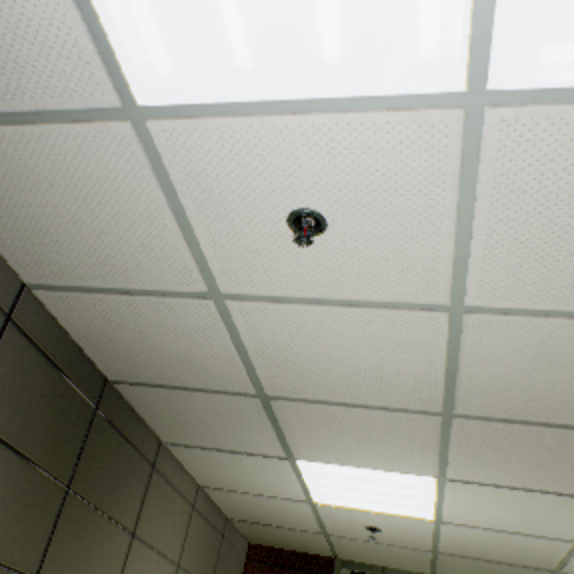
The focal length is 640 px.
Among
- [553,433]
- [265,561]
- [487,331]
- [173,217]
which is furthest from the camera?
[265,561]

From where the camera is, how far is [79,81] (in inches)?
76.3

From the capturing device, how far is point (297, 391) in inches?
136

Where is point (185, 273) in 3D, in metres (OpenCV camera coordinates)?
(-0.44, -0.05, 2.70)

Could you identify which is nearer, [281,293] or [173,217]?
[173,217]

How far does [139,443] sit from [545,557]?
11.3 ft

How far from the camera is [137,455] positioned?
4.26m

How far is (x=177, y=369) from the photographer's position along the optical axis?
11.5 ft

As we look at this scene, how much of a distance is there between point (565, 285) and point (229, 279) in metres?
1.27

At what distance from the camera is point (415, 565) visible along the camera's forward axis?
6322mm

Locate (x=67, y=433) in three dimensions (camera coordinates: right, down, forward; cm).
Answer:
(-123, 82, 343)

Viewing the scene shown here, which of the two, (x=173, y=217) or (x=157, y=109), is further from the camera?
(x=173, y=217)

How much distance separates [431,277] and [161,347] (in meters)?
1.53

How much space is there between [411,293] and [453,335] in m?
0.36

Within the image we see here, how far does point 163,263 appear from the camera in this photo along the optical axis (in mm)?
2663

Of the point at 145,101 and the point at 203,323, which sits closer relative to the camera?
the point at 145,101

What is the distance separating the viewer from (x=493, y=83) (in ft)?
5.65

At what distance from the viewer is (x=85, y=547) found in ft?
11.9

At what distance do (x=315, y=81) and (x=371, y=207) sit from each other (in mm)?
515

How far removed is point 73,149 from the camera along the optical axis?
2.19m

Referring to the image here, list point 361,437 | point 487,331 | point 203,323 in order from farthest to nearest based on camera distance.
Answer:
point 361,437, point 203,323, point 487,331

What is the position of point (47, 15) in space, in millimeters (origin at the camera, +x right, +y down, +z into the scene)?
(-662, -734, 1768)

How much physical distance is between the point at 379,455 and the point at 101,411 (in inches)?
69.0
